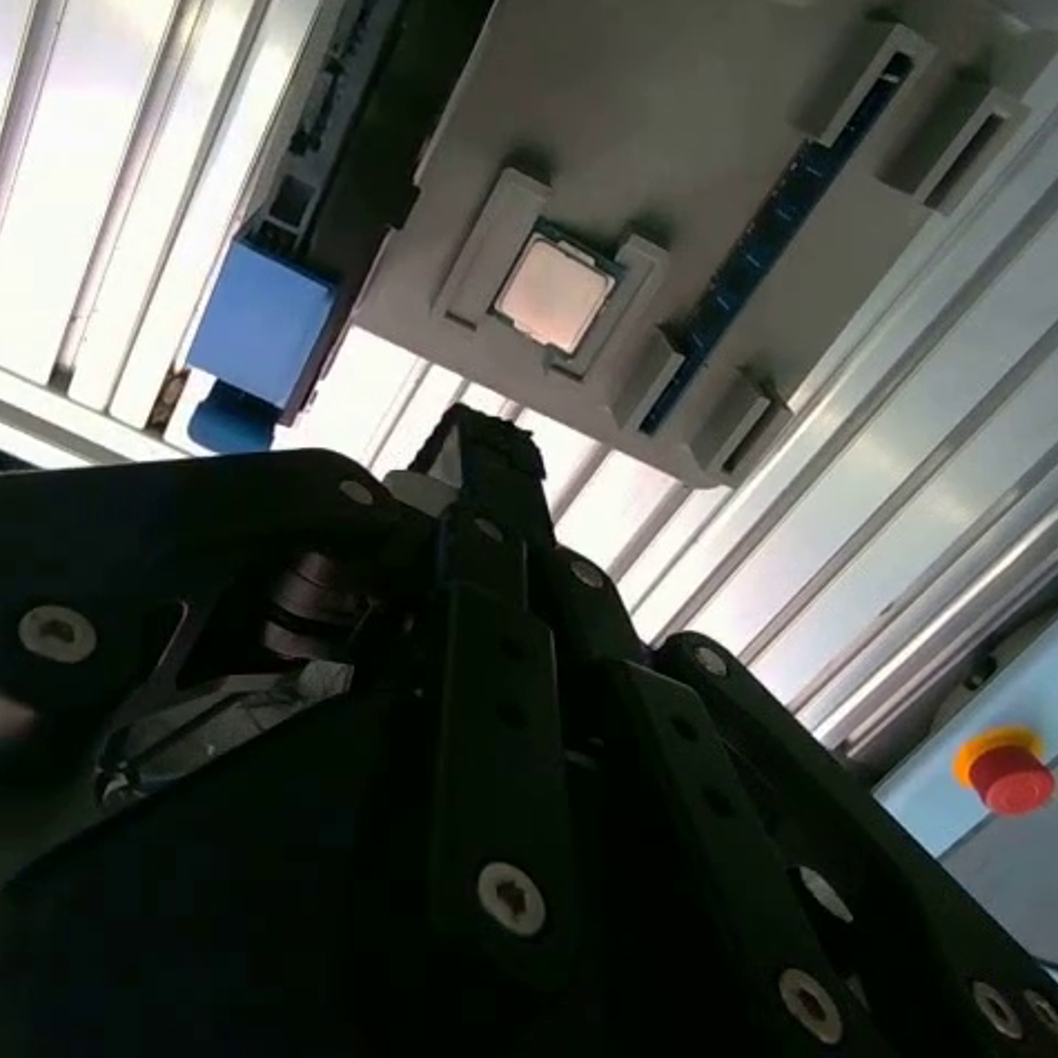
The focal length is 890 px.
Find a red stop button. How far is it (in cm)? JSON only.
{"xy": [1012, 780], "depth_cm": 36.5}
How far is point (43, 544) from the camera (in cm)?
8.2
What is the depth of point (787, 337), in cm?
31.9
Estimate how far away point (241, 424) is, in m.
0.174
